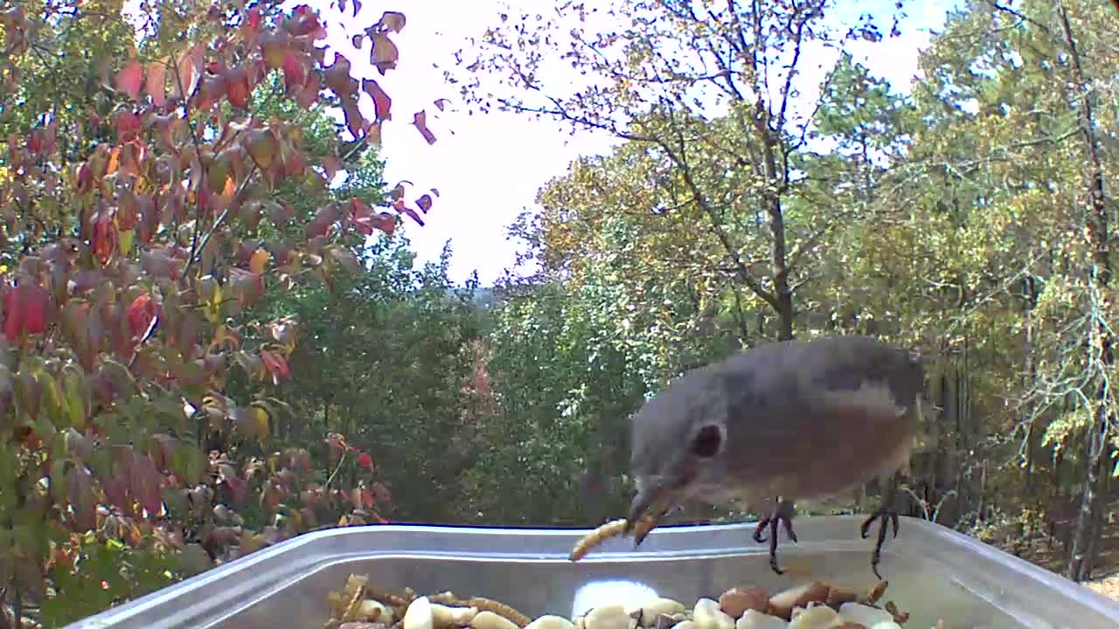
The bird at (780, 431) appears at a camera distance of 442 millimeters.
